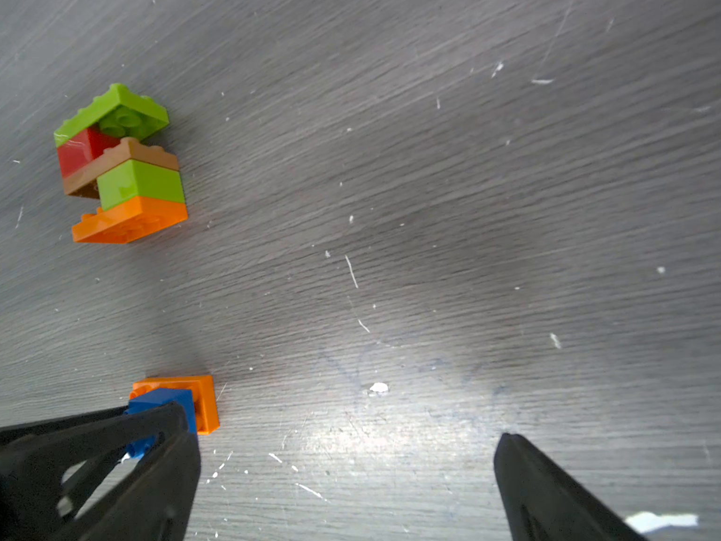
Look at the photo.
Question: How far back from the lens is the spot at [179, 102]?
(A) 197 mm
(B) 424 mm
Answer: (A)

Question: The spot at [55, 168]: how much farther than the spot at [563, 397]?
(A) 238 mm
(B) 462 mm
(C) 123 mm
Answer: (C)

Question: Give the depth of the spot at [360, 135] relative to the camera.
(A) 78 mm
(B) 155 mm
Answer: (B)

Question: Camera-wise, the spot at [587, 521] or the spot at [29, 276], which is closer?
(A) the spot at [29, 276]
(B) the spot at [587, 521]
Answer: (B)

Question: Estimate the distance between the camera and the spot at [60, 348].
(A) 265 mm
(B) 544 mm
Answer: (A)

